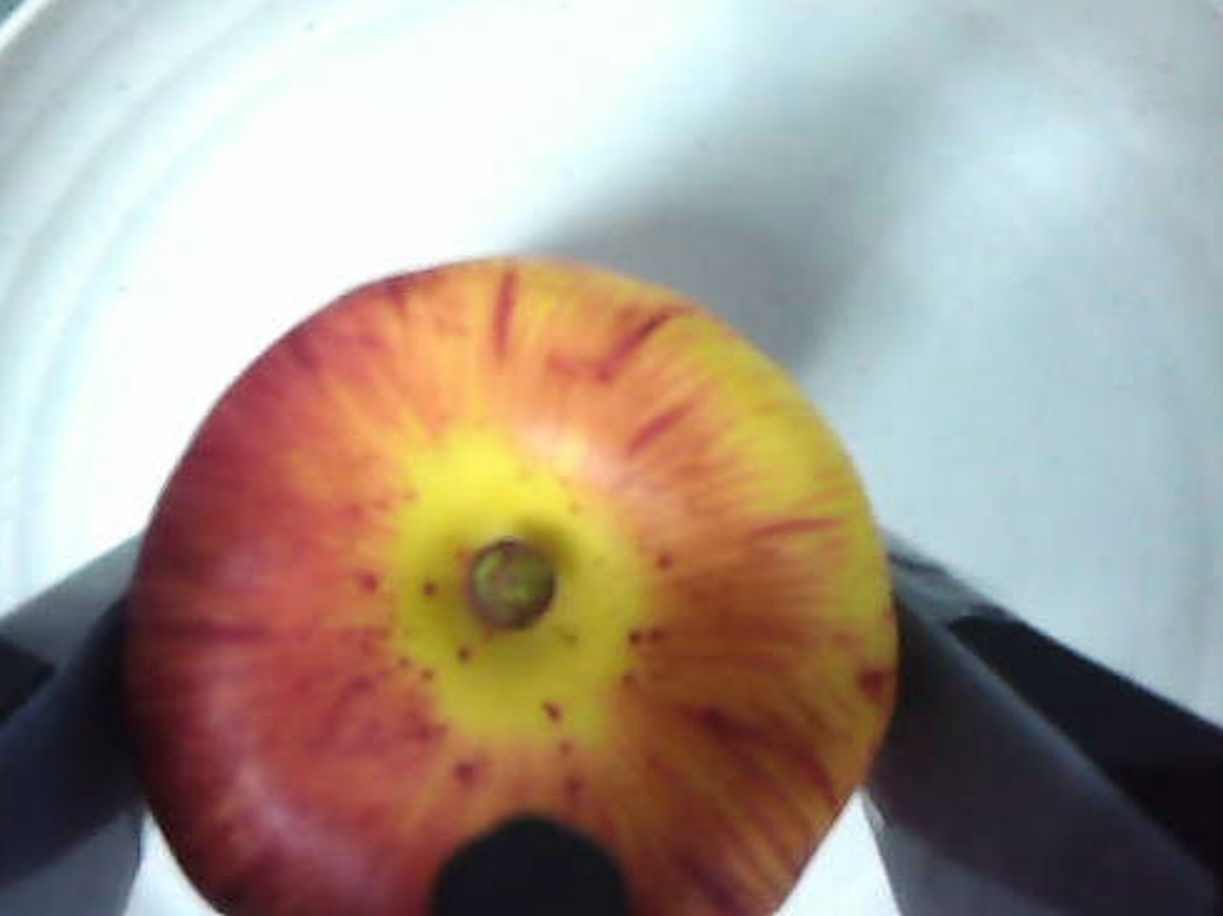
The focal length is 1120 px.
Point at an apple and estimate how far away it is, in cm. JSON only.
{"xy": [511, 546], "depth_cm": 8.8}
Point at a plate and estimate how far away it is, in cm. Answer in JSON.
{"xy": [761, 38], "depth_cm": 15.1}
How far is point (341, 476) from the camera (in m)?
0.09
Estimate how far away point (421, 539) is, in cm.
8.8
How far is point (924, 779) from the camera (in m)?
0.10
